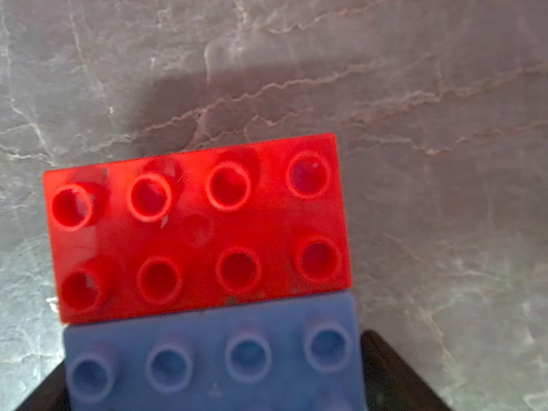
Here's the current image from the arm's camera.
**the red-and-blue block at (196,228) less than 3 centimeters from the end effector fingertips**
Nope

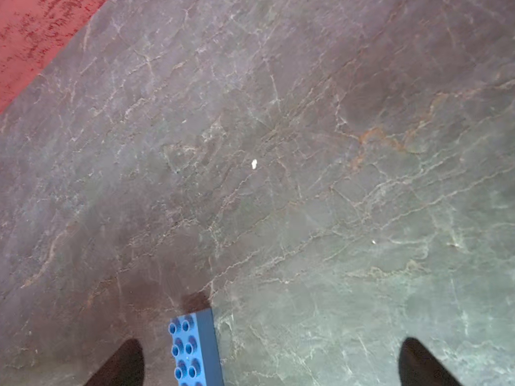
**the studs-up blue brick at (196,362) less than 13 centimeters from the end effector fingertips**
Nope

